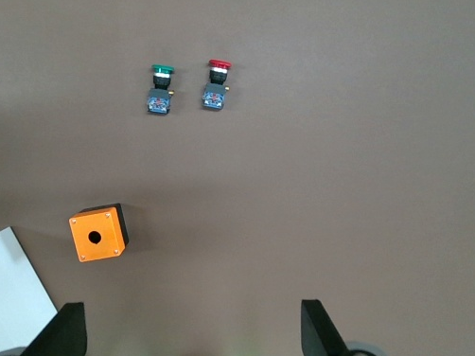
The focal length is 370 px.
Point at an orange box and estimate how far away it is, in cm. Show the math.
Pixel: (99, 232)
Opposite edges: (73, 239), (124, 229)
Apparent size = √((124 − 73)² + (239 − 229)²) = 52 px
Real size ≈ 8.4 cm
Distance = focal length × real size ÷ apparent size = 370 × 8.4 ÷ 52 = 59.8 cm
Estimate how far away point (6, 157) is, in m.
0.65
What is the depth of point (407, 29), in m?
0.61
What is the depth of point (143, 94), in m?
0.63
